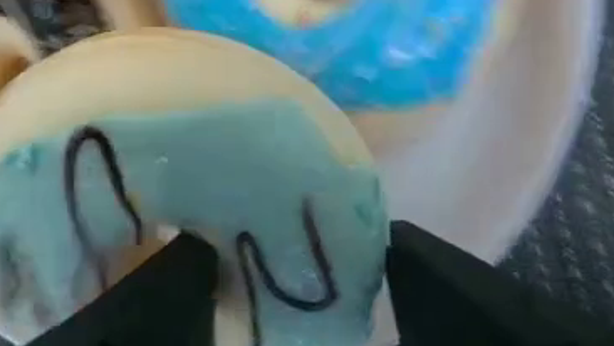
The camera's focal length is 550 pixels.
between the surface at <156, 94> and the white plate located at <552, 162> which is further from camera the white plate located at <552, 162>
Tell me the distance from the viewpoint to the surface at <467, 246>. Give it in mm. 129mm
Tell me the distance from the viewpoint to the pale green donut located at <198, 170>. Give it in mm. 91mm
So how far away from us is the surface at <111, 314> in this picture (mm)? 67mm
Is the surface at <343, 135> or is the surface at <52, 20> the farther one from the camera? the surface at <52, 20>
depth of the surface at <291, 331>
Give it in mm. 104mm
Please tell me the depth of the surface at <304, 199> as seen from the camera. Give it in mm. 94mm
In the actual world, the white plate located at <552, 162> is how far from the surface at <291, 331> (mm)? 66mm
